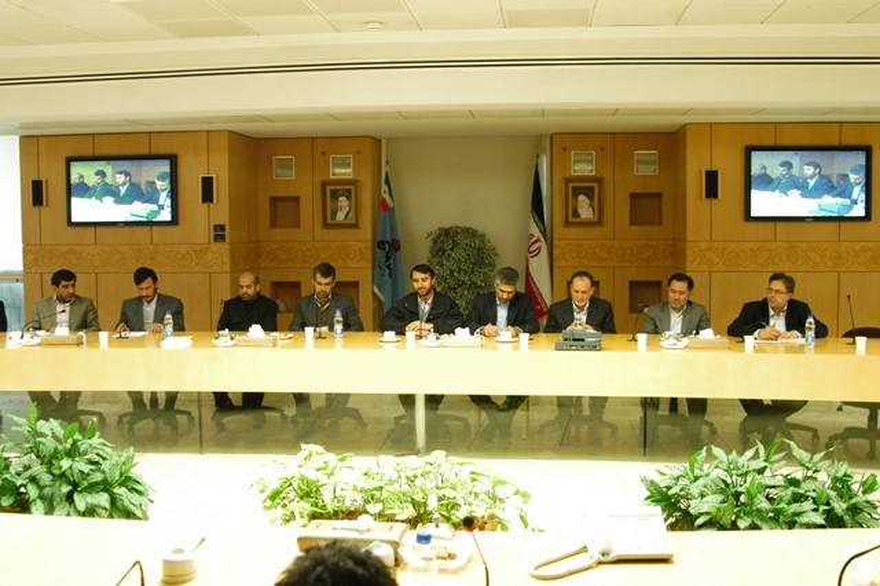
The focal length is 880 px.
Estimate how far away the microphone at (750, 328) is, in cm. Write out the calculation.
Edge pixels: (732, 323), (766, 329)
True size across the line of sight ≈ 24.3 cm
Size in the image = sqrt((766 - 732)^2 + (329 - 323)^2) = 35 px
Distance from the camera = focal length * true size / size in the image = 880 * 24.3 / 35 = 611.0 cm
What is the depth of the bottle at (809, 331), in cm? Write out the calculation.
Edge pixels: (810, 313), (809, 349)
True size across the line of sight ≈ 24.0 cm
Size in the image = sqrt((810 - 809)^2 + (349 - 313)^2) = 36 px
Distance from the camera = focal length * true size / size in the image = 880 * 24.0 / 36 = 586.7 cm
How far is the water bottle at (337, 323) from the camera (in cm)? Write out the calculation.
Edge pixels: (338, 307), (338, 339)
True size across the line of sight ≈ 22.7 cm
Size in the image = 339 - 307 = 32 px
Distance from the camera = focal length * true size / size in the image = 880 * 22.7 / 32 = 624.2 cm
